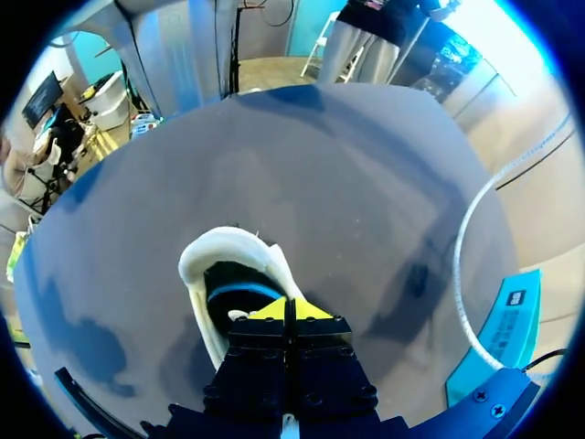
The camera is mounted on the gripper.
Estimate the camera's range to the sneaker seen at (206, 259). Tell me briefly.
Around 3.5 inches.
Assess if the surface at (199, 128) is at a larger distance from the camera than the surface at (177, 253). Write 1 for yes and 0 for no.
1
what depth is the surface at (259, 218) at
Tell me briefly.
Roughly 8.6 inches from the viewpoint.
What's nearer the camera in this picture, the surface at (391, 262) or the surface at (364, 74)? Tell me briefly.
The surface at (391, 262).
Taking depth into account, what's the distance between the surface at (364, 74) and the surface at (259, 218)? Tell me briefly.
Somewhere around 53.8 inches.
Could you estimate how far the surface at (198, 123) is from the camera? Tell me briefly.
Depth: 9.7 inches.
